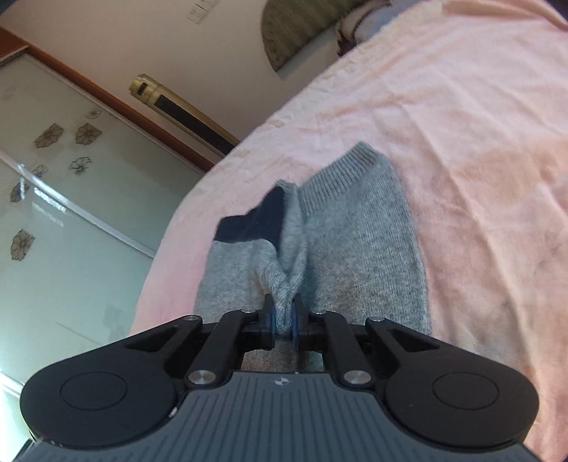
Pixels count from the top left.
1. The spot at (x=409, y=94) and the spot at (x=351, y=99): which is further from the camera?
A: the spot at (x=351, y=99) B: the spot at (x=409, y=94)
A: the spot at (x=351, y=99)
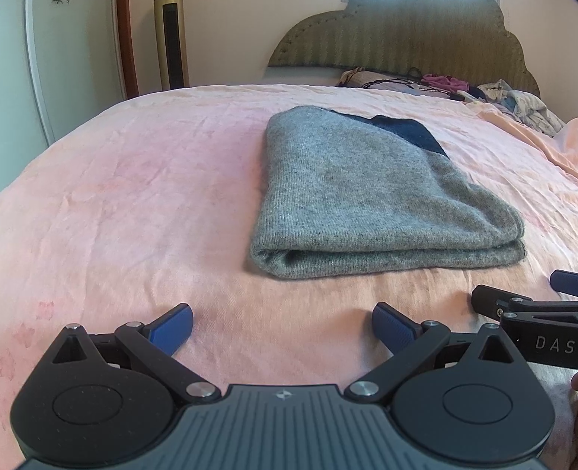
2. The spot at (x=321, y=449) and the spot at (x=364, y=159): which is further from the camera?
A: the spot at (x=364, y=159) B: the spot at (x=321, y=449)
A: the spot at (x=364, y=159)
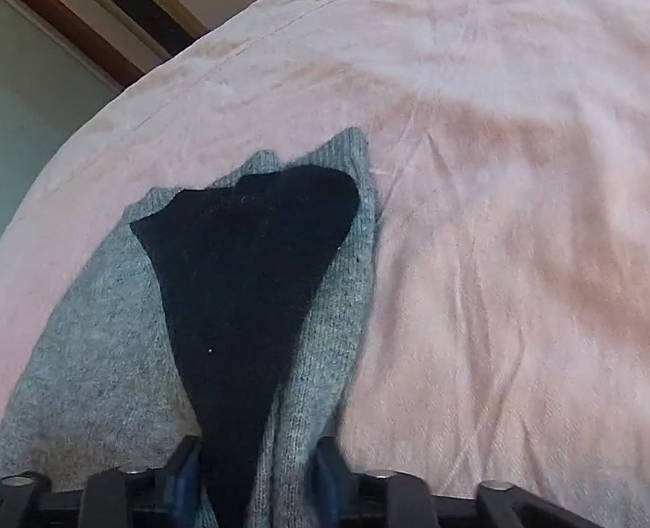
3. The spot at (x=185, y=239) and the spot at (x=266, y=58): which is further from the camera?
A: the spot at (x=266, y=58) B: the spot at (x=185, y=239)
A: the spot at (x=266, y=58)
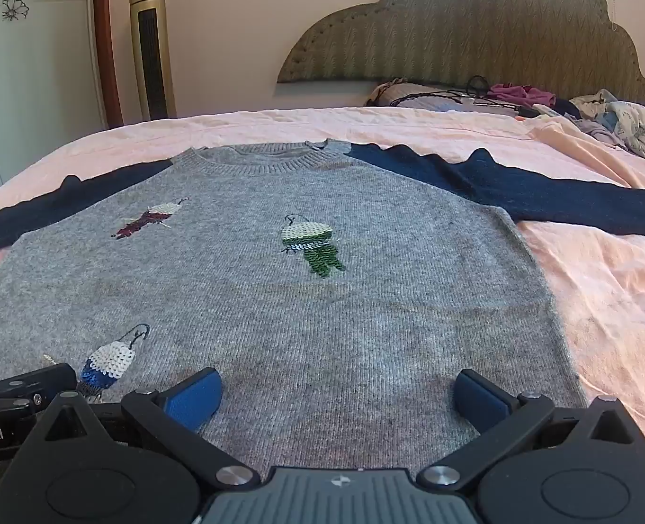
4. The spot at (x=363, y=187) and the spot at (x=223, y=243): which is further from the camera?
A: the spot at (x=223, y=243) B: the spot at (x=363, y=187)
B: the spot at (x=363, y=187)
